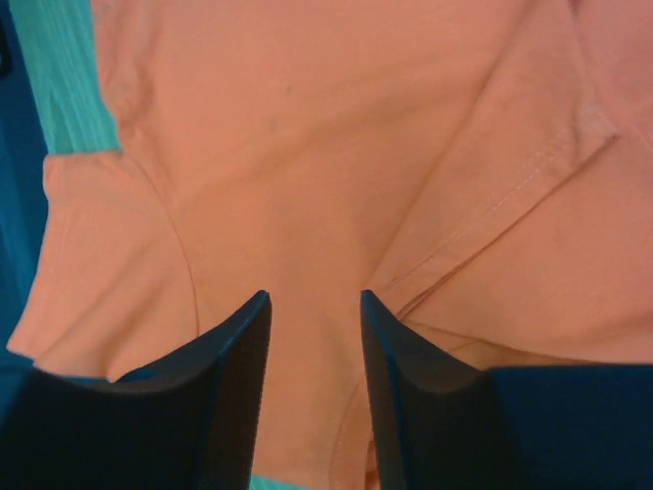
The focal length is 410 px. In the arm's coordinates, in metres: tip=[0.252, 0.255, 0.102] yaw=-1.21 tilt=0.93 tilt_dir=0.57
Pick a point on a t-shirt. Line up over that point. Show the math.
T-shirt: pixel (441, 155)
Going straight down, the gripper lands at: (359, 286)
Error right in the picture ≈ 0.046 m
Error up in the picture ≈ 0.070 m
Picture right, in the arm's axes = (cos(yaw), sin(yaw)) = (cos(-1.21), sin(-1.21)) = (0.353, -0.936)
Picture up, in the arm's axes = (-sin(yaw), cos(yaw)) = (0.936, 0.353)
Move = error right * picture right + error up * picture up = 0.046 * (0.353, -0.936) + 0.070 * (0.936, 0.353) = (0.082, -0.018) m
Target = tip + move = (0.252, 0.255) + (0.082, -0.018) = (0.334, 0.237) m
Distance to move = sqrt(0.082^2 + (-0.018)^2) = 0.084 m
Lined up before the move (within 0.02 m)? 0.084 >= 0.02, so no
